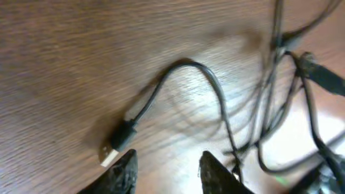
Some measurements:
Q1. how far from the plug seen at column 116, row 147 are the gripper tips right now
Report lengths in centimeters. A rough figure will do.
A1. 4 cm

